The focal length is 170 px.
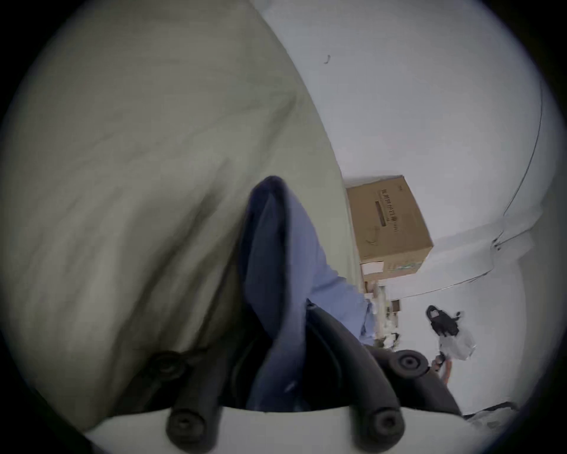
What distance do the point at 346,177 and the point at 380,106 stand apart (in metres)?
0.569

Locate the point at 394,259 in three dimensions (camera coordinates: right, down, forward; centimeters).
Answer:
(68.2, 19.9, 88.6)

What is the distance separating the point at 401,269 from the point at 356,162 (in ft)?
2.784

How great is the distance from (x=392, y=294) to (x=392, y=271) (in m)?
1.993

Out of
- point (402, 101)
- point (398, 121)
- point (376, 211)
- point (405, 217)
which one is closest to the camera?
point (402, 101)

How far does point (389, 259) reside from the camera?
884 millimetres

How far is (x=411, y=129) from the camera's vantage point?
0.731 metres

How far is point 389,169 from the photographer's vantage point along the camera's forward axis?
40.81 inches

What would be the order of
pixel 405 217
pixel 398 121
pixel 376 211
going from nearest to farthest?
1. pixel 398 121
2. pixel 405 217
3. pixel 376 211

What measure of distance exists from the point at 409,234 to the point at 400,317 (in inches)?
104.32

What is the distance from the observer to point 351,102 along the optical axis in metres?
0.691

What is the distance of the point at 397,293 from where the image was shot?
240.2 cm

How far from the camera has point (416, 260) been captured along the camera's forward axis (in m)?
0.891

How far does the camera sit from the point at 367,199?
3.686 feet

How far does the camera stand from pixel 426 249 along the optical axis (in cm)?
75.9

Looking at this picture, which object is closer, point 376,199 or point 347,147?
point 347,147

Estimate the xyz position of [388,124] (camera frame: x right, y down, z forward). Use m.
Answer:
(0.622, -0.614, 0.754)

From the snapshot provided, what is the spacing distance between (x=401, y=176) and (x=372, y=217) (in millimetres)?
461

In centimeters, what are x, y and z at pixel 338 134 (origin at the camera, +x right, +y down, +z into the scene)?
(32.6, -55.8, 87.8)

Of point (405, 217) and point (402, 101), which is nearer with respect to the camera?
point (402, 101)

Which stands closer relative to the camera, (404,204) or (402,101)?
(402,101)

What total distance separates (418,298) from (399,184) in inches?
106.27

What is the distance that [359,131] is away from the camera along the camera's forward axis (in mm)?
837
